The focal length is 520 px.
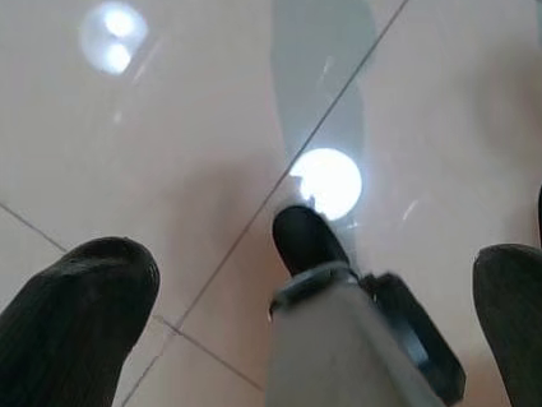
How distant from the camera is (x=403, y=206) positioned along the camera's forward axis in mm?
644

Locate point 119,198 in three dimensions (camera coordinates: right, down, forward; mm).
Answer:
(-189, -6, 650)

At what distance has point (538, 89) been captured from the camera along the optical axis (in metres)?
0.621

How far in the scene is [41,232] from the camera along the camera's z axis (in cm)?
65.8

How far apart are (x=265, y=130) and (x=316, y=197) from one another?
105mm

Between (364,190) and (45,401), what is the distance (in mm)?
607

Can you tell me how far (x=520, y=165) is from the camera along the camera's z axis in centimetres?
63.0

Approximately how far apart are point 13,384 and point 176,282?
607 mm

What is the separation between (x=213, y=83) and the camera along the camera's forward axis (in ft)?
2.076

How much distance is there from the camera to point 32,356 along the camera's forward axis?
0.063m

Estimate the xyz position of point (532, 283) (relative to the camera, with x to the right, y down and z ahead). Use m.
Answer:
(0.042, 0.013, 0.084)

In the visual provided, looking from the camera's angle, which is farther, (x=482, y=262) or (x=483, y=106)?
(x=483, y=106)

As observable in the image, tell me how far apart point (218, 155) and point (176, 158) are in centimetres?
5.2

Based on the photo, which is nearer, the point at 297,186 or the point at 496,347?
the point at 496,347

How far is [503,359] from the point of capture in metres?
0.093

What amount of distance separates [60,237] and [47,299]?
0.633 metres

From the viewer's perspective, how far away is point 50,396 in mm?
63

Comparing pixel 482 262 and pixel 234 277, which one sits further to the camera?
pixel 234 277

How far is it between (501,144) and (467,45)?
126 mm

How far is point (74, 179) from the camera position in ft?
2.130

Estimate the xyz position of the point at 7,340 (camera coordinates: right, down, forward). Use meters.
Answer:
(-0.034, 0.017, 0.066)
